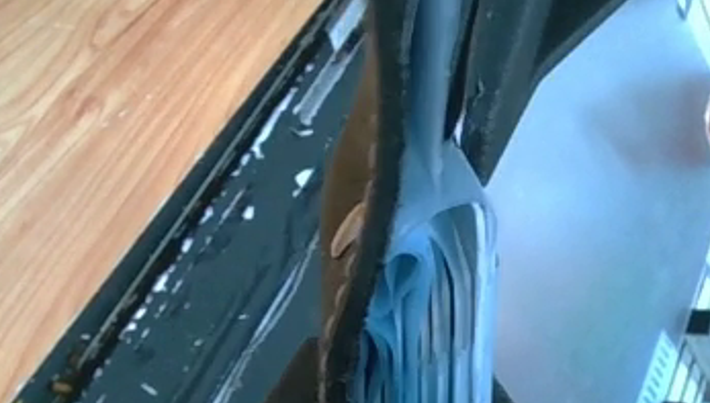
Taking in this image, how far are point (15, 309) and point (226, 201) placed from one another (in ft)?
0.399

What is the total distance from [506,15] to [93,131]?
326 mm

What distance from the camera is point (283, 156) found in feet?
1.604

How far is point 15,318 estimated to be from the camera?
0.377 m

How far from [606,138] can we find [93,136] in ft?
1.586

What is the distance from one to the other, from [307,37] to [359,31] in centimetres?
4.4

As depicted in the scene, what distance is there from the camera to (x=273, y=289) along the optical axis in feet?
1.570

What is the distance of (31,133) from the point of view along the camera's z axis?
387mm

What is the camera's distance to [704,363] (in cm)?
87.5

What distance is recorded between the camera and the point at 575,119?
71.7 cm

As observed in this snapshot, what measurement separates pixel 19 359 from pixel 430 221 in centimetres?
33.0

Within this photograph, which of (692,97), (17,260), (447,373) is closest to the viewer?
(447,373)

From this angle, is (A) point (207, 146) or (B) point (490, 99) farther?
(A) point (207, 146)

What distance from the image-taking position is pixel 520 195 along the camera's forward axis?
65.5cm

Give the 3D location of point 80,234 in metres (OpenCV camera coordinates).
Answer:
(-0.121, 0.015, 0.401)

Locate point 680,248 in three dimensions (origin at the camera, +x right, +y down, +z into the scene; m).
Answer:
(0.324, 0.047, 0.859)

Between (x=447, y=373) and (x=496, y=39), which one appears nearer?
(x=447, y=373)

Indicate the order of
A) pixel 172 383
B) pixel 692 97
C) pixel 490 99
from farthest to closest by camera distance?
pixel 692 97 → pixel 172 383 → pixel 490 99

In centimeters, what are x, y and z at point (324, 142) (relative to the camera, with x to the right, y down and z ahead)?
(-1.7, -3.3, 51.2)

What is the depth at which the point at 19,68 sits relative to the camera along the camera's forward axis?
38.4cm

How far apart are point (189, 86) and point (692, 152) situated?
2.015 feet

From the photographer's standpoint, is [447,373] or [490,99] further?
[490,99]

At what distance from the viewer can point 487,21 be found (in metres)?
0.109
